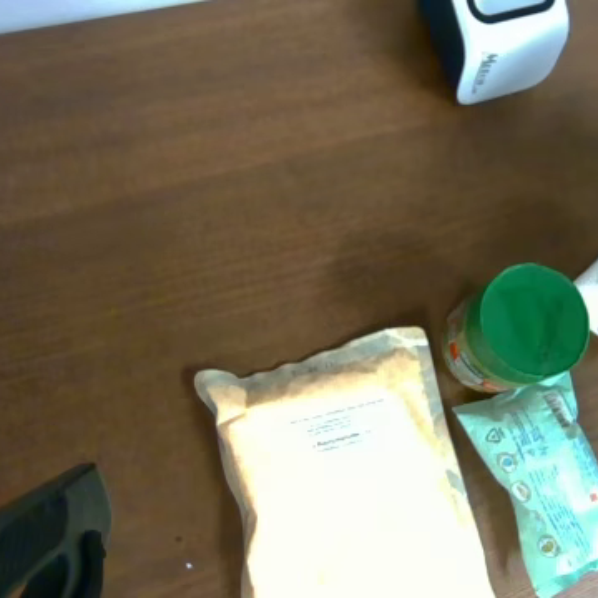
Would a move to the left bring the gripper in line with the teal pouch near (578, 532)?
[A] Yes
[B] No
B
Checking alignment with the packet near (338, 450): does the arm go left or right?
[A] right
[B] left
B
Along the approach vector, what's the offset from the TCP to the teal pouch near (578, 532)?
[A] 9.5 cm
[B] 25.9 cm
[C] 15.7 cm
C
I want to know how far the packet near (338, 450) is from the camera.
[A] 16.2 cm
[B] 32.5 cm
B
vertical offset of the teal pouch near (578, 532) from the tool axis in the gripper's own frame?
[A] up by 19.4 cm
[B] down by 19.4 cm
B
